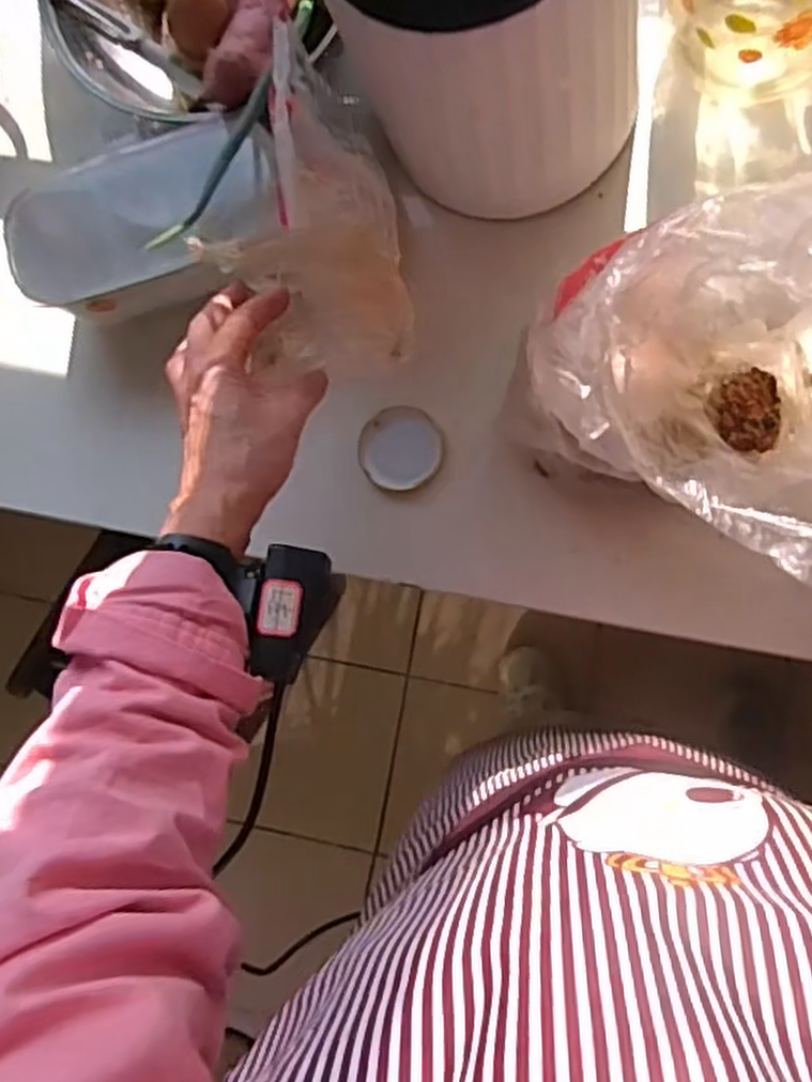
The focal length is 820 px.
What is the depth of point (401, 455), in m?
0.620
